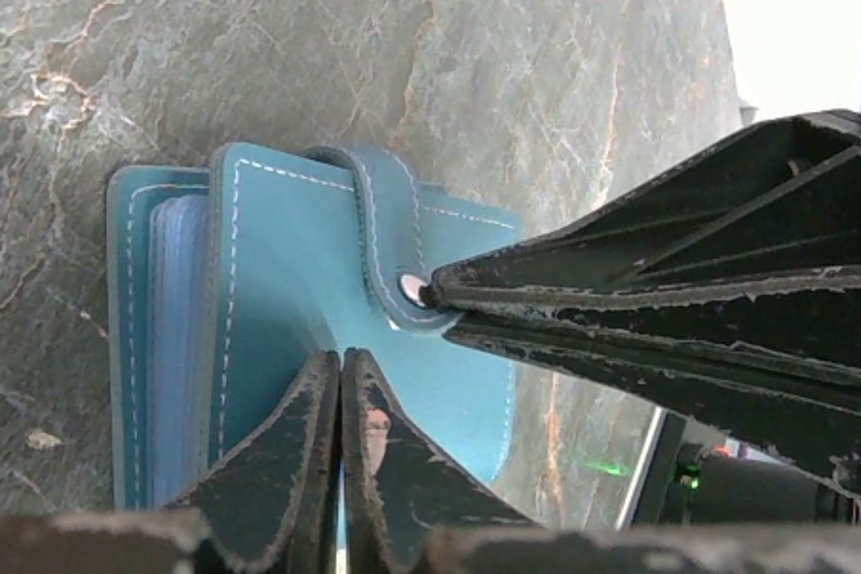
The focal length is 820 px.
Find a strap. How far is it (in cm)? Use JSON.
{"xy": [382, 175], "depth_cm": 16.3}
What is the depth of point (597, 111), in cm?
31.6
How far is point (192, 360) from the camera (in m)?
0.13
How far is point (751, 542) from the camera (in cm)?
3.3
